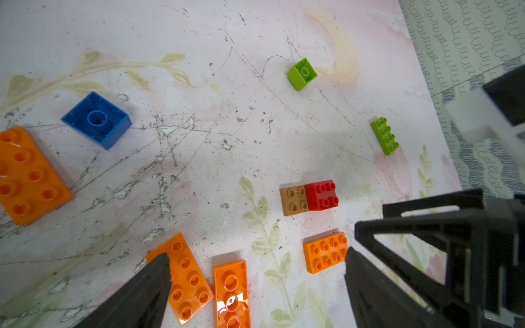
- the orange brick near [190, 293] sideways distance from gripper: 60 millimeters to the left
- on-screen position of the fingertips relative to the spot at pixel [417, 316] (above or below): above
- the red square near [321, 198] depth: 225 millimeters
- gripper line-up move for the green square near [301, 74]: 63 millimeters to the right, 70 millimeters up
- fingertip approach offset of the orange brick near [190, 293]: 32 millimeters
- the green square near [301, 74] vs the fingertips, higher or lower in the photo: higher
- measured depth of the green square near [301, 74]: 270 millimeters
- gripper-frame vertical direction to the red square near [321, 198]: down
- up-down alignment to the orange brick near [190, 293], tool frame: 82 millimeters down
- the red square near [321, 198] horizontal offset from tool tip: 77 millimeters to the right
